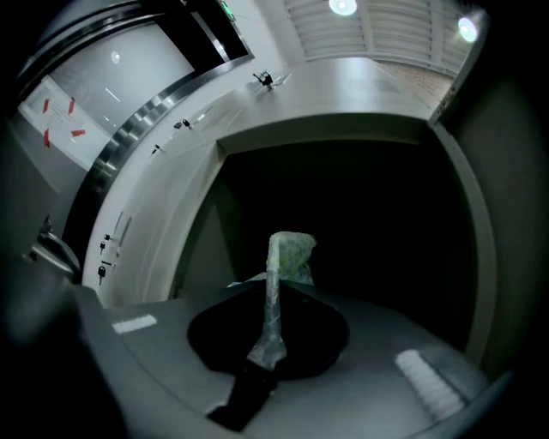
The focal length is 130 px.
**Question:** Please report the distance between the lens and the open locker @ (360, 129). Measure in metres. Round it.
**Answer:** 0.09 metres

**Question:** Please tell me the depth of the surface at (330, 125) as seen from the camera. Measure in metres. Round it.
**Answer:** 0.10 metres

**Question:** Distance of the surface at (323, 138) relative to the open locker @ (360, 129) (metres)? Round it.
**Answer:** 0.04 metres

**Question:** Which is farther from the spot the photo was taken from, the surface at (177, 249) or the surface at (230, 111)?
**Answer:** the surface at (230, 111)

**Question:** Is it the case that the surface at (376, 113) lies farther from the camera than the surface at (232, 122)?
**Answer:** no

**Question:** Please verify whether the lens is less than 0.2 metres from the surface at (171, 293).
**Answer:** yes

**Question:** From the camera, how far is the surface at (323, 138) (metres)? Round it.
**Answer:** 0.12 metres

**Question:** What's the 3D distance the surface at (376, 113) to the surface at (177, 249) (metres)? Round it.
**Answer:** 0.24 metres

